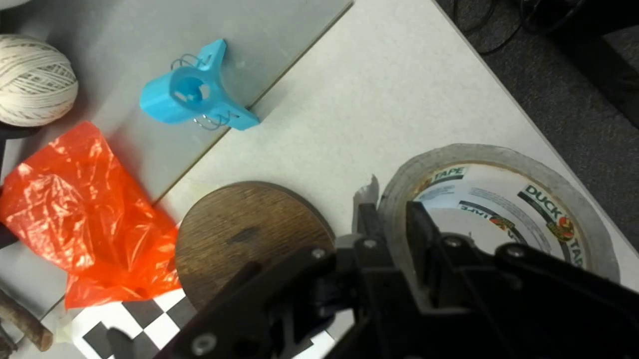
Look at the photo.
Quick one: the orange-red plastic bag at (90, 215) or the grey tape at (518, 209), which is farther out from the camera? the orange-red plastic bag
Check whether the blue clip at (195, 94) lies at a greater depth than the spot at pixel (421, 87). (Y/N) N
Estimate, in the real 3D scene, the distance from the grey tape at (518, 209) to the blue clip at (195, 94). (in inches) 8 in
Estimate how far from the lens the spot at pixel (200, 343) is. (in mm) 84 mm
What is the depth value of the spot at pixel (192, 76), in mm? 248 mm
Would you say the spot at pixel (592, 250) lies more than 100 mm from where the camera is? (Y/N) Y
